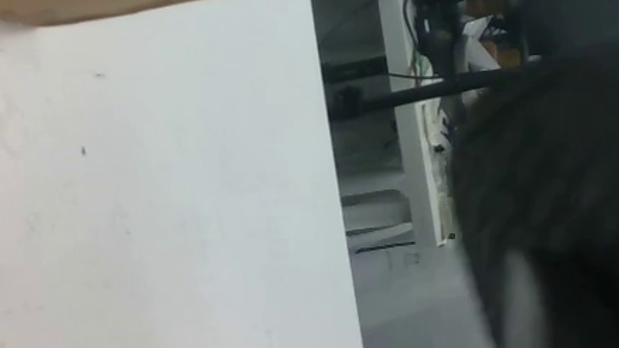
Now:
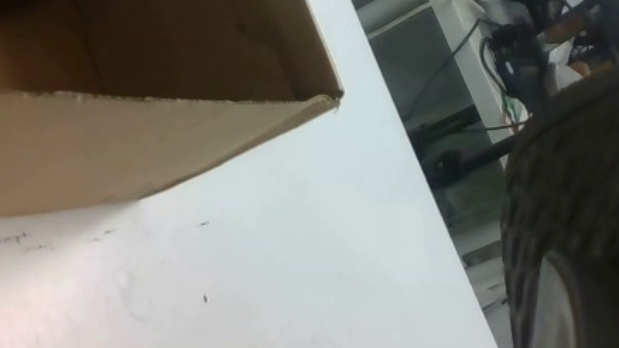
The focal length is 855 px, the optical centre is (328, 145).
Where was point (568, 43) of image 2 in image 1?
[485, 20]
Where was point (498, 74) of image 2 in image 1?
[414, 28]
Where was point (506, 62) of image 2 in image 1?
[425, 20]
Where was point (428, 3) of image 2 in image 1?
out of view
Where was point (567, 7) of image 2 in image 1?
out of view
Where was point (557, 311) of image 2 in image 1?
on the gripper
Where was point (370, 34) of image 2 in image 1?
out of view
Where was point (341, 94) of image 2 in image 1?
out of view
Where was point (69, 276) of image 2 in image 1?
out of view
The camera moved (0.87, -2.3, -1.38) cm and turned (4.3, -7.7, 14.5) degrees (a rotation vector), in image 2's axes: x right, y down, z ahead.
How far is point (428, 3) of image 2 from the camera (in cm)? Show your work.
In image 1: out of view, so can't triangulate
Depth by eye ~ 126.1 cm
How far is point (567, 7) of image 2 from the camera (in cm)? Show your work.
In image 1: out of view, so can't triangulate
Depth by eye ~ 154.2 cm
